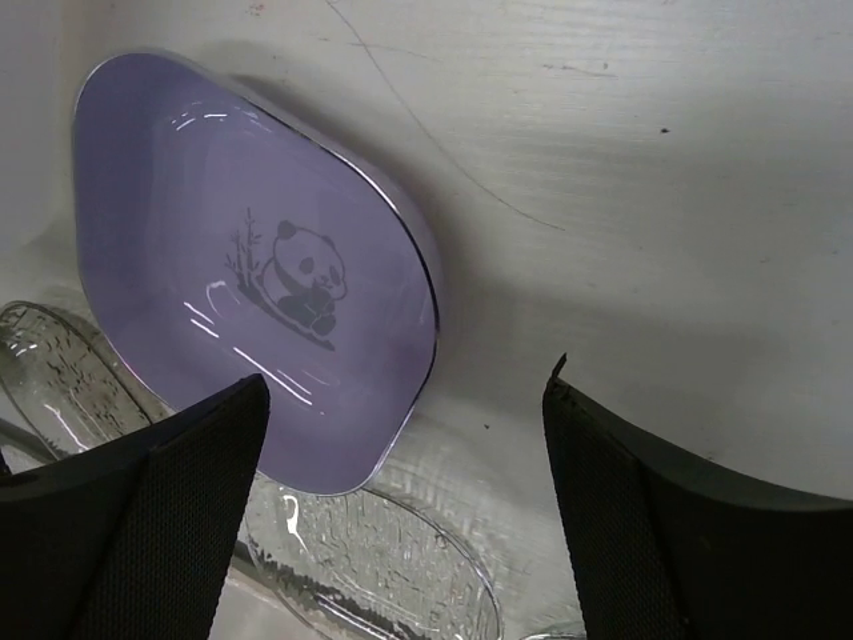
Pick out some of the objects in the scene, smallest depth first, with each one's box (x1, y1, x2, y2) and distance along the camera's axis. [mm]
- purple plastic tray: [73, 52, 440, 495]; 212 mm
- clear glass dish: [245, 473, 502, 640]; 280 mm
- clear glass dish: [0, 301, 159, 457]; 333 mm

